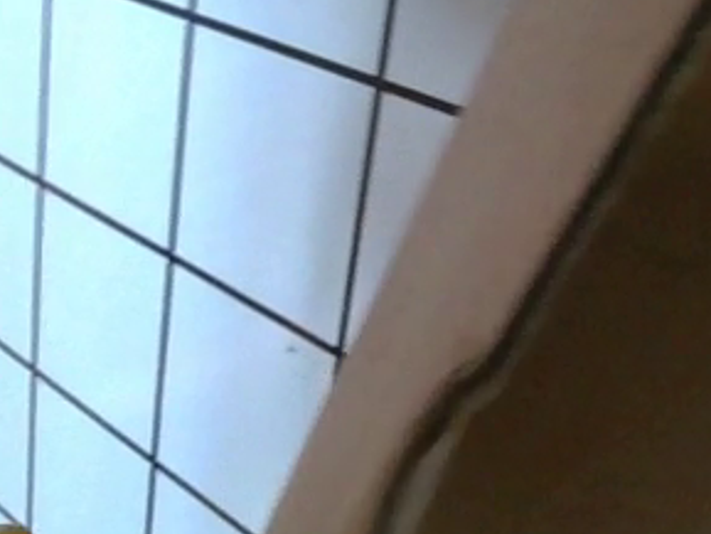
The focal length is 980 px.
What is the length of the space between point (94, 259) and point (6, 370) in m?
0.117

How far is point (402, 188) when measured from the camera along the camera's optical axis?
0.321 meters

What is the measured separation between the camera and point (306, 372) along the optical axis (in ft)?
1.222

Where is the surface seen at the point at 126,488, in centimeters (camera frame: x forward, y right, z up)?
(47.7, -10.4, -10.2)

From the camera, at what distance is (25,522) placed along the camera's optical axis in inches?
21.91

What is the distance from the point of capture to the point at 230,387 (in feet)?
1.338

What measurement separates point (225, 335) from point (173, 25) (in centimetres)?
12.3

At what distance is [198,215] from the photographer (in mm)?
401

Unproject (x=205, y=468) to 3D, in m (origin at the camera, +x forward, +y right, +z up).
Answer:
(0.430, -0.061, -0.085)

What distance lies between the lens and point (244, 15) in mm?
359

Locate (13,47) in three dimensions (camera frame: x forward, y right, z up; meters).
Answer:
(0.475, -0.156, 0.102)

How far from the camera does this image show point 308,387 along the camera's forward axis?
0.373 meters

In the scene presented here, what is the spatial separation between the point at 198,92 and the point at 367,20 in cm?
9.5

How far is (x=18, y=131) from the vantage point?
1.598ft

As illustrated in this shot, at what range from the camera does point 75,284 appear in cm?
47.5

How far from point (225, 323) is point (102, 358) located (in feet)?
0.317
